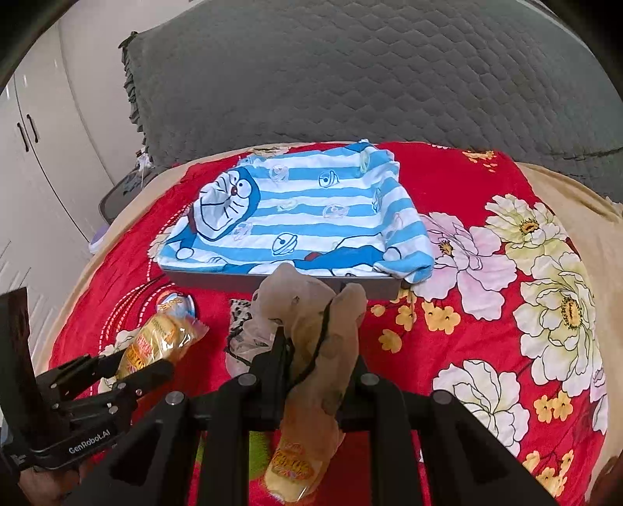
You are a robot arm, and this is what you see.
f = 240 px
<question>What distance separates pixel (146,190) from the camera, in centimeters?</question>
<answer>That's 58 centimeters.</answer>
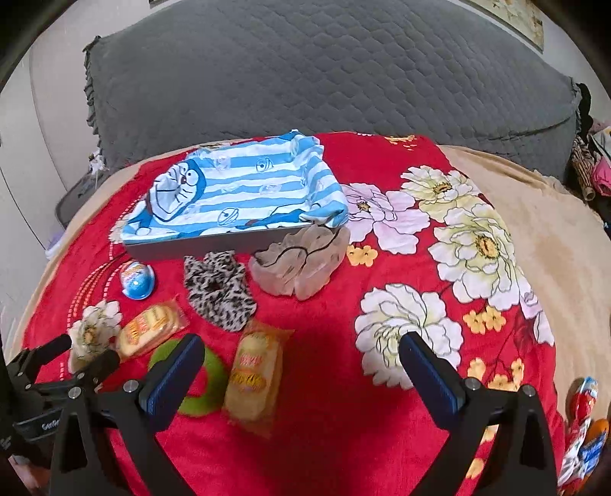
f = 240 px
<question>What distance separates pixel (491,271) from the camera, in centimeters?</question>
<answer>That's 21 centimeters.</answer>
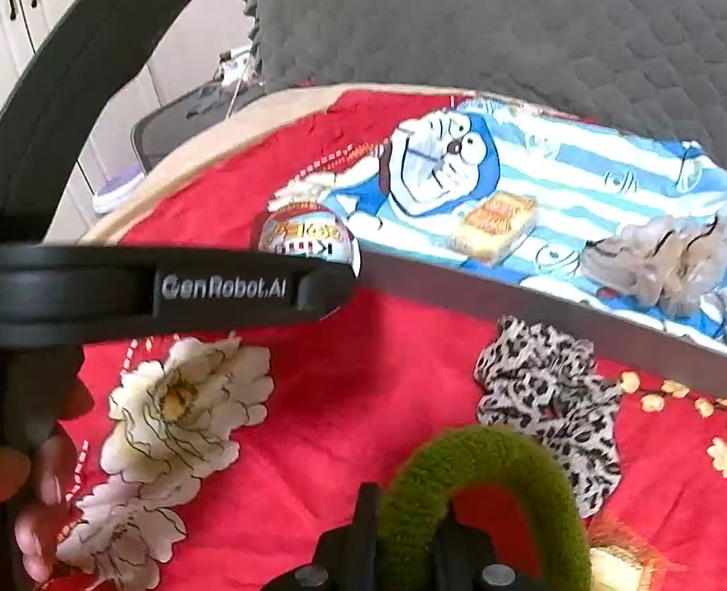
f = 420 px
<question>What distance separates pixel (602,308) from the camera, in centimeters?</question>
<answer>That's 21 centimeters.</answer>
